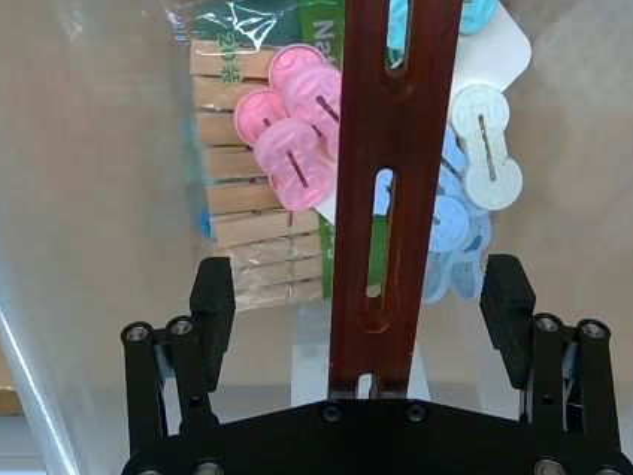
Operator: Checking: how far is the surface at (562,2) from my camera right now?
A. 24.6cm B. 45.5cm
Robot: A. 24.6cm
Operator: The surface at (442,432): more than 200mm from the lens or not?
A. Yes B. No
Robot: B. No
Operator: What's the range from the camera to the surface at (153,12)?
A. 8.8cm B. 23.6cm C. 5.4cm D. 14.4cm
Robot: B. 23.6cm
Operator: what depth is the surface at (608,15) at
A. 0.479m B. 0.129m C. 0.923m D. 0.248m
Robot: D. 0.248m
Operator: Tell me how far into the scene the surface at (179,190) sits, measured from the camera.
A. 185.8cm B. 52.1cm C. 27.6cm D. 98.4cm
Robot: C. 27.6cm
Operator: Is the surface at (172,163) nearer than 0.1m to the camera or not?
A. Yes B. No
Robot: B. No
